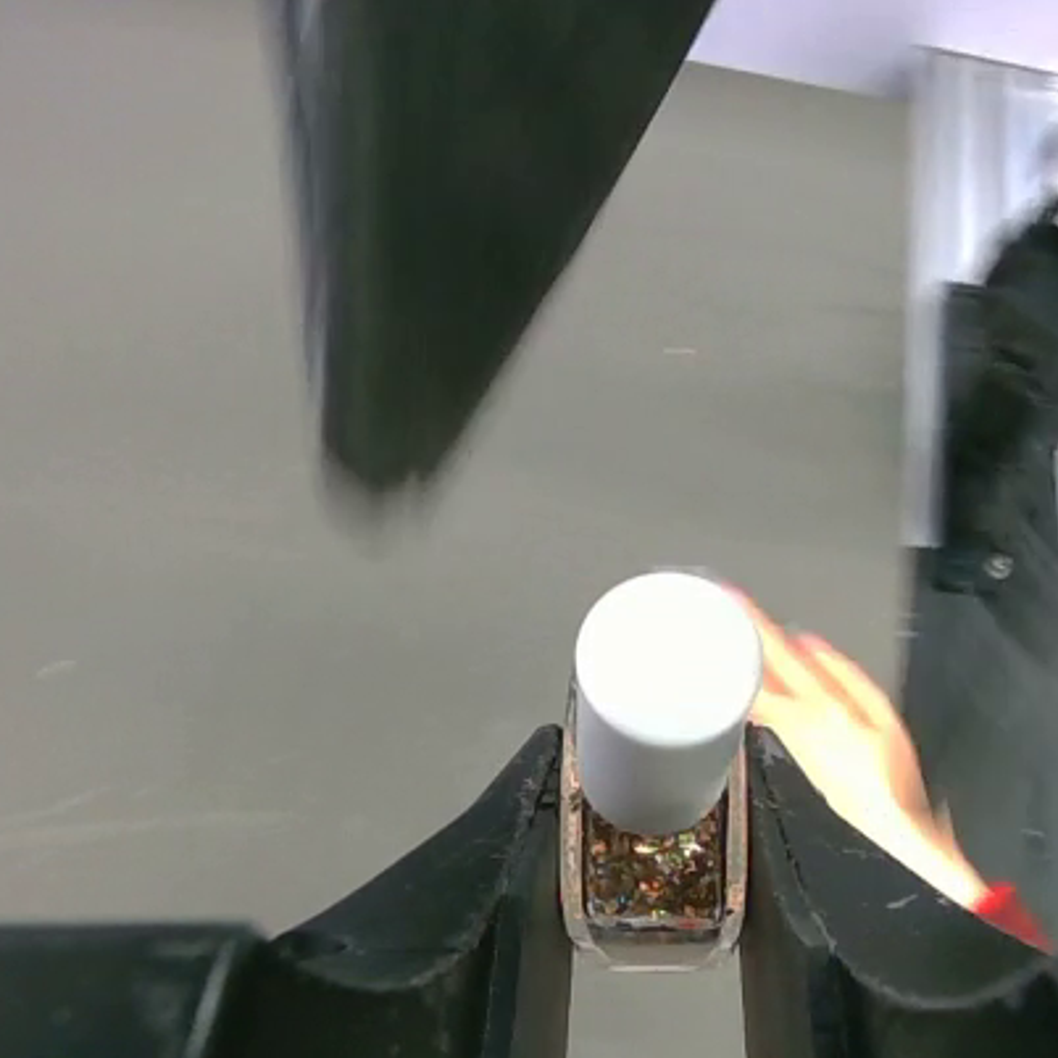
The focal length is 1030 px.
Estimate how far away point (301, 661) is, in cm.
45.7
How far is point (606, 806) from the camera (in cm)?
10.7
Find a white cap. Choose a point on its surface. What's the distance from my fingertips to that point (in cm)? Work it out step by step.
Where the fingertips would meet: pixel (657, 752), depth ≈ 14.9 cm
White cap: pixel (669, 646), depth ≈ 8.6 cm
Forward = object depth - fingertip depth = 8.6 - 14.9 = -6.3 cm
Right of the fingertips ≈ 0.1 cm
Down from the fingertips ≈ -1.7 cm
Total distance = √(forward² + right² + down²) = √((-6.3)² + 0.1² + (-1.7)²) = 6.5 cm
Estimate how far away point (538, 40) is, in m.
0.092
